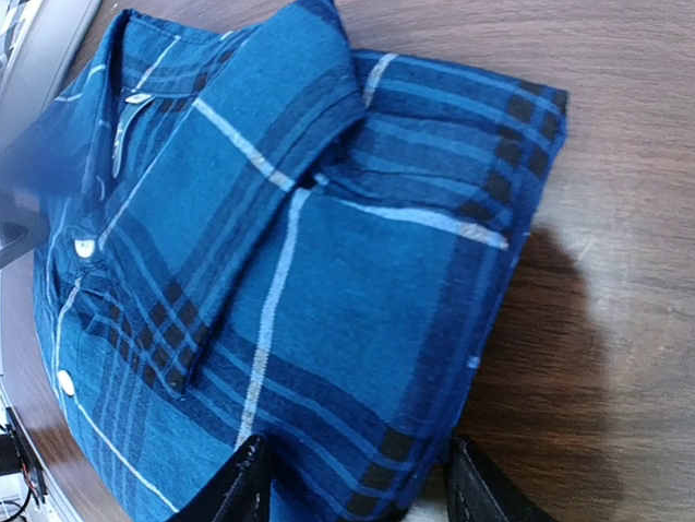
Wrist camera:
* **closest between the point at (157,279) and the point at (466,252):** point at (466,252)
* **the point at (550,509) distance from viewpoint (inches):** 3.1
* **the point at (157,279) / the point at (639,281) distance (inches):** 5.2
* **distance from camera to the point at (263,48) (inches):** 3.6
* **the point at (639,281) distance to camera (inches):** 2.9
